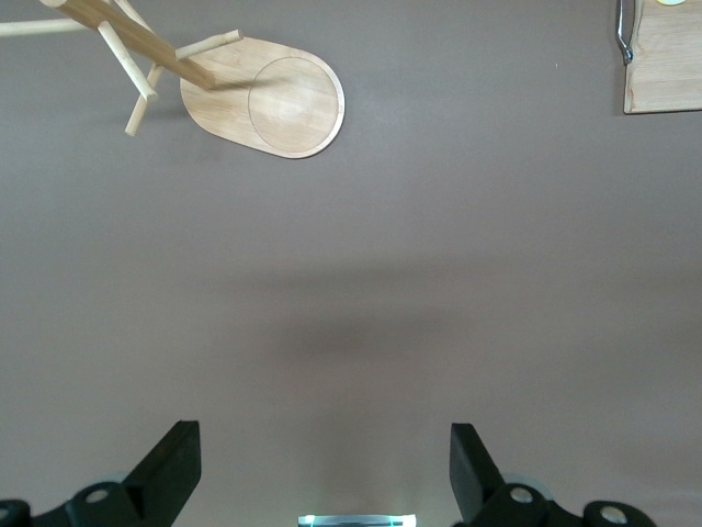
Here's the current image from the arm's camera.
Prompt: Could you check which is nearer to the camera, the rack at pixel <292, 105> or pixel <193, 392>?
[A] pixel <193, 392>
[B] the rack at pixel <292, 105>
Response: [B] the rack at pixel <292, 105>

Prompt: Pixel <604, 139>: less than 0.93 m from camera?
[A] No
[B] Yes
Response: [B] Yes

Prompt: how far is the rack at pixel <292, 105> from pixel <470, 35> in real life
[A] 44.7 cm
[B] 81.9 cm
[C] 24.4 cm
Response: [C] 24.4 cm

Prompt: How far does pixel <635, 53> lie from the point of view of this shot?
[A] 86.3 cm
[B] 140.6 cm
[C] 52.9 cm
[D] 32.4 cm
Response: [C] 52.9 cm

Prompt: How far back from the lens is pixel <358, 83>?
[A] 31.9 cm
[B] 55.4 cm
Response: [B] 55.4 cm

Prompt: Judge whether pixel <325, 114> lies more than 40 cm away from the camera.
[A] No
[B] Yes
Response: [B] Yes

